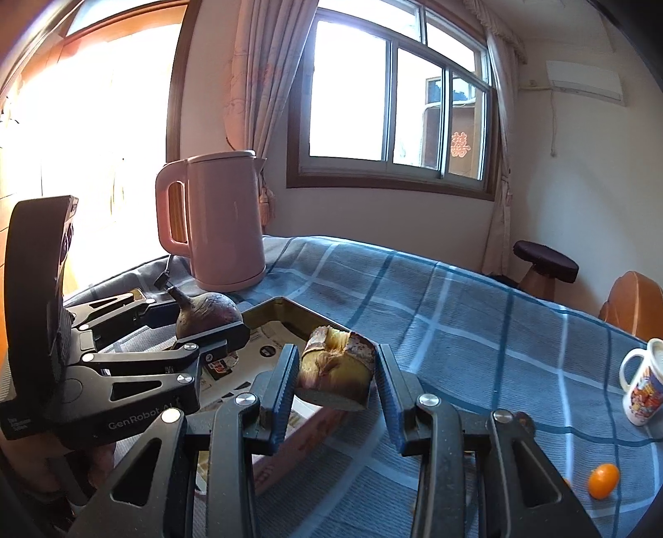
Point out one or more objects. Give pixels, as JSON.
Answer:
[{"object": "printed mug", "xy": [644, 383]}, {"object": "small orange fruit", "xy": [604, 480]}]

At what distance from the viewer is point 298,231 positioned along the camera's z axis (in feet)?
4.012

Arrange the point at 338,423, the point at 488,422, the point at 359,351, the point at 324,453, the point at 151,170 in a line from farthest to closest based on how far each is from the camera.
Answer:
the point at 151,170
the point at 338,423
the point at 324,453
the point at 359,351
the point at 488,422

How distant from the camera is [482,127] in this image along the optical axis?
5.230 ft

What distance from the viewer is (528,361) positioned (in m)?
0.250

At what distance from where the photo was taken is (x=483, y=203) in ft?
5.944

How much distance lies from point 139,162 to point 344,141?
1.041 metres

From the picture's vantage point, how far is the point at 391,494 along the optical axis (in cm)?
13.7

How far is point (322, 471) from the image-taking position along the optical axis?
15.4cm

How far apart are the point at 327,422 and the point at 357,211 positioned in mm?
1260

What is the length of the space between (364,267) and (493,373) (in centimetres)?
25.3

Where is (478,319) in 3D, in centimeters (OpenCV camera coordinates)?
(19.7, 4.7, 30.5)

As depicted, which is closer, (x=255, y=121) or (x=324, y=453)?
(x=324, y=453)

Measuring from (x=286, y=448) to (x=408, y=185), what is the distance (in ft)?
4.991

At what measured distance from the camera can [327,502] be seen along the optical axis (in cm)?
13.1

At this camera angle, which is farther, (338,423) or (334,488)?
(338,423)

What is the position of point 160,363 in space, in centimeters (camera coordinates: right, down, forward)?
(-8.6, 3.9, 10.0)

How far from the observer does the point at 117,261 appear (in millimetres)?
875
